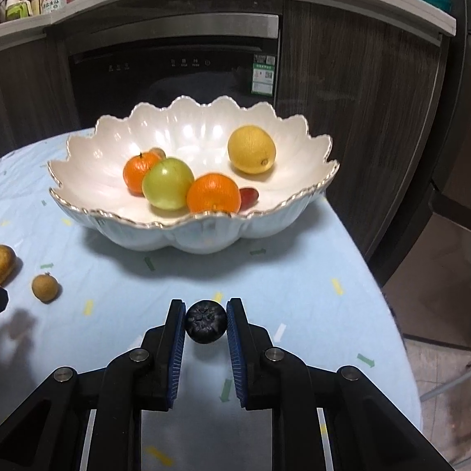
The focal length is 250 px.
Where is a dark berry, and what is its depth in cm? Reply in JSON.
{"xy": [204, 317], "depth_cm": 11.1}
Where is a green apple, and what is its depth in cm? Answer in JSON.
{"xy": [165, 183], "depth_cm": 21.1}
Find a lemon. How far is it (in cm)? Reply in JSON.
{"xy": [252, 150], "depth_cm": 25.0}
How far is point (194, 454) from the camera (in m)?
0.10
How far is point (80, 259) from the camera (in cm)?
20.8
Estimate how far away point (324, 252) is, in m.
0.20
